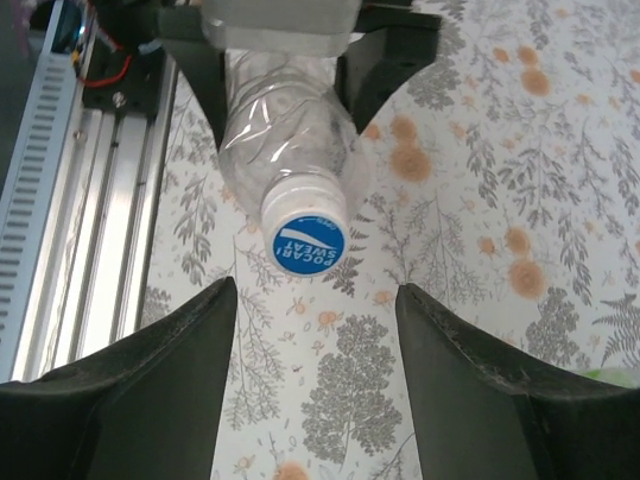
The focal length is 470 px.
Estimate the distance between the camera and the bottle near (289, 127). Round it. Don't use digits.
nineteen centimetres
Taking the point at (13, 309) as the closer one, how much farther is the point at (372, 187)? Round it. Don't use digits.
ten centimetres
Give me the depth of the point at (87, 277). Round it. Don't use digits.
forty-one centimetres
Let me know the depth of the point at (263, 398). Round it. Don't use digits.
forty centimetres
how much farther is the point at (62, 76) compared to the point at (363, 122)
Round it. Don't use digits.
twenty-two centimetres
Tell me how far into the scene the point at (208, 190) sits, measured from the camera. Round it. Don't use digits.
forty-five centimetres
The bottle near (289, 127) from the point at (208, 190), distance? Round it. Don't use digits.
twenty-eight centimetres
